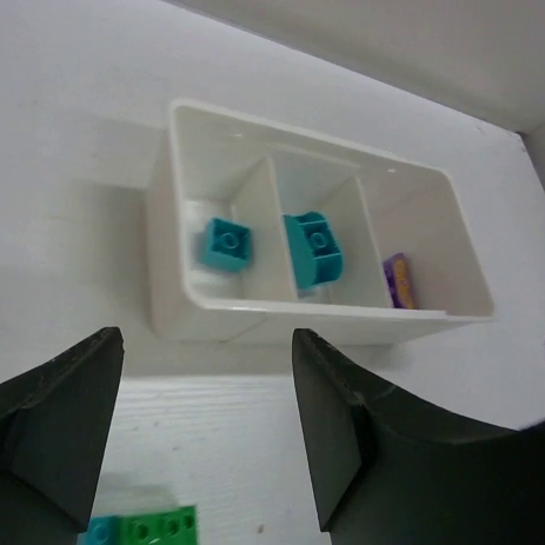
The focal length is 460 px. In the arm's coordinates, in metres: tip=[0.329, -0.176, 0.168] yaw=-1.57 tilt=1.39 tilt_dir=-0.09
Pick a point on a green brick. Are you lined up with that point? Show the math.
Green brick: at (153, 537)
Where the gripper would land if lowered vertically: (104, 428)
Offset right in the picture ≈ 0.022 m
Offset up in the picture ≈ -0.059 m
Picture right, in the arm's axes = (cos(yaw), sin(yaw)) = (cos(-1.57), sin(-1.57)) = (0.001, -1.000)
Picture up, in the arm's axes = (-sin(yaw), cos(yaw)) = (1.000, 0.001)
Move = offset right * picture right + offset up * picture up = 0.022 * (0.001, -1.000) + (-0.059) * (1.000, 0.001) = (-0.059, -0.022) m
New position = tip + move = (0.329, -0.176) + (-0.059, -0.022) = (0.270, -0.198) m
Distance to move = sqrt((-0.059)^2 + (-0.022)^2) = 0.063 m
Lined up (within 0.02 m)? 0.063 >= 0.02, so no
